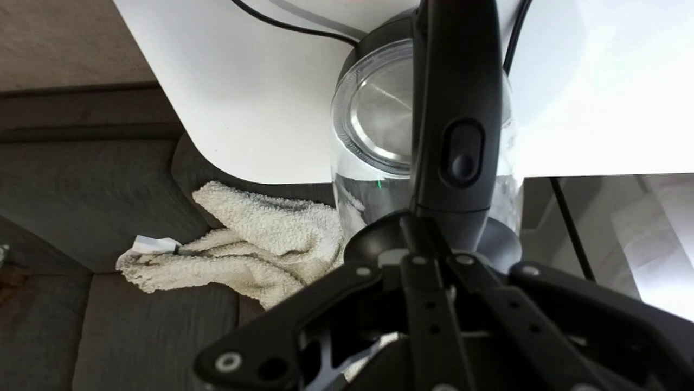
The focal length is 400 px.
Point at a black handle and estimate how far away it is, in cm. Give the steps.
Pixel: (456, 117)
Edges: (413, 124), (500, 125)
Apparent span = √((500 - 413)² + (125 - 124)²) = 87 px
True span ≈ 4.3 cm
Depth = focal length · true span / apparent span = 400 · 4.3 / 87 = 19.8 cm
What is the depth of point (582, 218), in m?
1.116
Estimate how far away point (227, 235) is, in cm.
117.1
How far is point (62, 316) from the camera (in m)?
1.460
